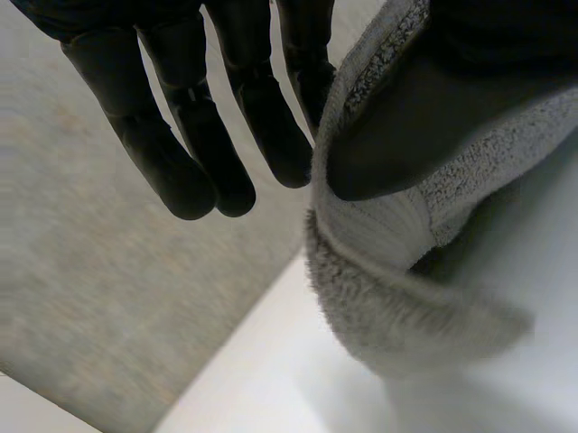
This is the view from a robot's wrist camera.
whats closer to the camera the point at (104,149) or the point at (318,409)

the point at (318,409)

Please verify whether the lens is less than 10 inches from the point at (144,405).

no

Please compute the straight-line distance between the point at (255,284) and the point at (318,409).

12.1 inches

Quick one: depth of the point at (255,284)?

23.9 inches

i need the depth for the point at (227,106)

22.9 inches

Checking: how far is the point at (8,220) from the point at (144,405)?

13.5 inches

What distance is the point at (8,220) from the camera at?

19.3 inches

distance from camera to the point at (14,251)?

19.4 inches

